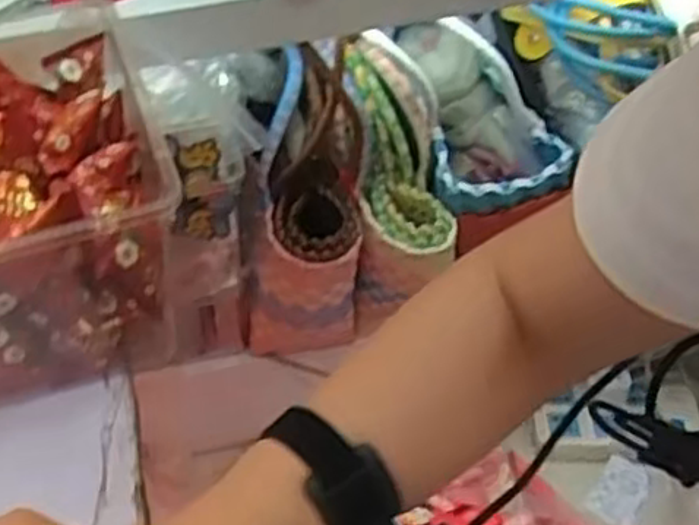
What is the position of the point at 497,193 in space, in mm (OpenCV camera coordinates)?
(138, -65, 889)

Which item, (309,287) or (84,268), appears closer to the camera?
(84,268)

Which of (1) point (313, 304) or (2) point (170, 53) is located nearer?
(2) point (170, 53)

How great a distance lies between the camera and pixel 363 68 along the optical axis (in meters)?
0.866

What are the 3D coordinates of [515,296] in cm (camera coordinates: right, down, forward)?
(7.5, 1.5, 43.3)

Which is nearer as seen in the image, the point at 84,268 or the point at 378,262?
the point at 84,268

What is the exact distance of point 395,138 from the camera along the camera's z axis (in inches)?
35.03

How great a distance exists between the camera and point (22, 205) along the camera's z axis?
1.940 ft

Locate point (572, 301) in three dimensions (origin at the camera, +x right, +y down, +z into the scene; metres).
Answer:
(0.101, 0.018, 0.436)

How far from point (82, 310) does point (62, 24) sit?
0.812 feet

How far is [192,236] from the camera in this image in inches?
31.85

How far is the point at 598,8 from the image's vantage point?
864mm

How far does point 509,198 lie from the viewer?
898 millimetres

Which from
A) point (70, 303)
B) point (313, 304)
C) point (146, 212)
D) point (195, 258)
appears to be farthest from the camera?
point (313, 304)

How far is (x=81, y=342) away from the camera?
0.563 m

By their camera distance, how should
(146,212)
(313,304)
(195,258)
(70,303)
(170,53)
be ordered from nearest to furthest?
(146,212)
(70,303)
(170,53)
(195,258)
(313,304)

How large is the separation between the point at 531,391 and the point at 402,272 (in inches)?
19.19

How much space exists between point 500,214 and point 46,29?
17.93 inches

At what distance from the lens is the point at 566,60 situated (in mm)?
862

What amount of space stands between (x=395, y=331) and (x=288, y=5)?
0.373m

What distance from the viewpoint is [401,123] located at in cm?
87.6

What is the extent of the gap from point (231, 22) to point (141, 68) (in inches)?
3.34

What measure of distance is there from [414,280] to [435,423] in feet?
1.679
